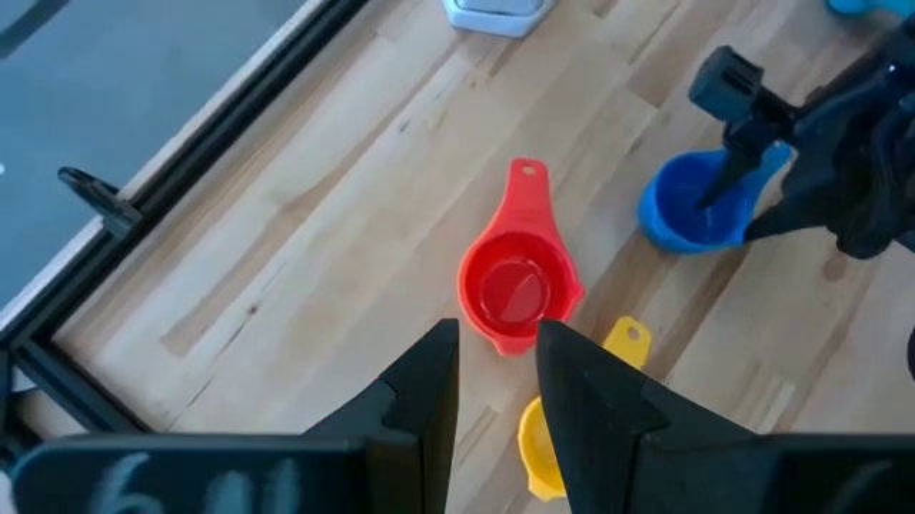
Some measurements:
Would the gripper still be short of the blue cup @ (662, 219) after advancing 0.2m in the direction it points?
yep
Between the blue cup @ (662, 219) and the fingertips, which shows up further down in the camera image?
the fingertips
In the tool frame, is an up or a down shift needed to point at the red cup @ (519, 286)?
down
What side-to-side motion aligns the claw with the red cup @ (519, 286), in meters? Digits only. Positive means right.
+0.036
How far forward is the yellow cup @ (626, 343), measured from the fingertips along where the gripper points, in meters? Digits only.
0.202
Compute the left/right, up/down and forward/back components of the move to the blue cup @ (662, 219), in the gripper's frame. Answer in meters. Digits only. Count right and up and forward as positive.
(+0.140, -0.033, +0.238)
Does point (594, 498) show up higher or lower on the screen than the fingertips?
lower
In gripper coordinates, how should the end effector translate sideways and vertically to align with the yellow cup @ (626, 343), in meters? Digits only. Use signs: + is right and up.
(+0.111, -0.117)
